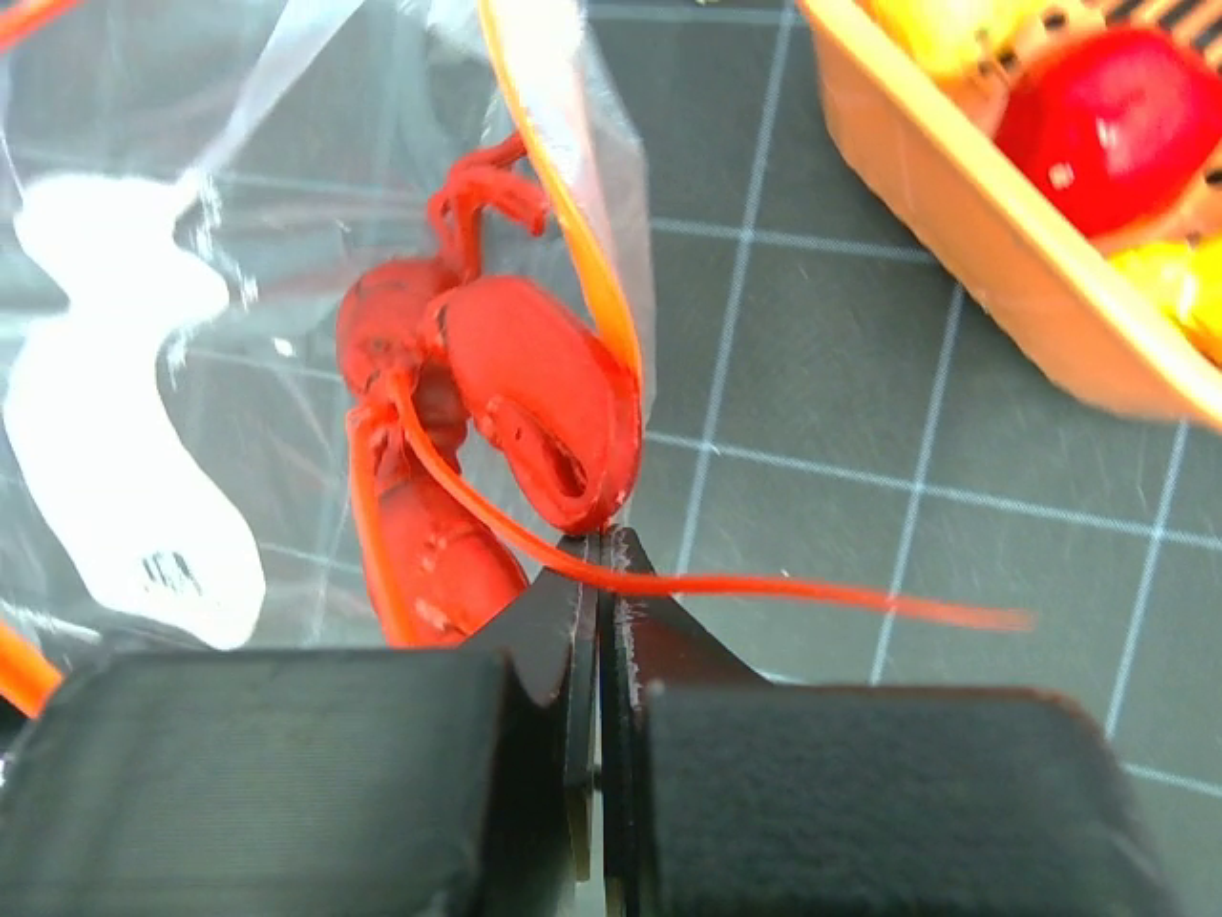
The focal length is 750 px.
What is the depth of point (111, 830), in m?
0.03
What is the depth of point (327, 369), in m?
0.43
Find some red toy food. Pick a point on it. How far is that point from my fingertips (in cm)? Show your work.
Where the fingertips would meet: pixel (599, 548), depth: about 14.9 cm
Red toy food: pixel (1114, 119), depth: about 25.5 cm
Ahead = object depth - fingertip depth = 25.5 - 14.9 = 10.6 cm
Right of the fingertips: about 17.5 cm
Down from the fingertips: about -13.4 cm
Distance = sqrt(ahead^2 + right^2 + down^2) = sqrt(10.6^2 + 17.5^2 + (-13.4)^2) = 24.5 cm
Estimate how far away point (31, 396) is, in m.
0.48
